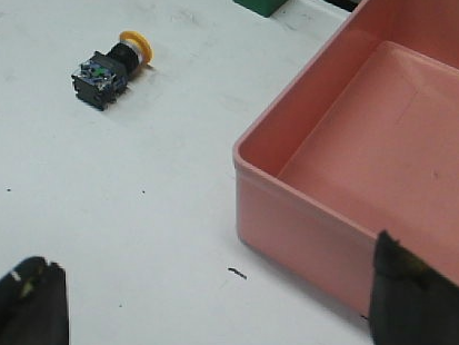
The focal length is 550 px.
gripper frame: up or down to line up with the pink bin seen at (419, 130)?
down
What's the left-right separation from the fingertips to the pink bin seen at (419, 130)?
right: 19.2 cm
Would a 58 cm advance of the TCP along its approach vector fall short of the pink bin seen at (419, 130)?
no
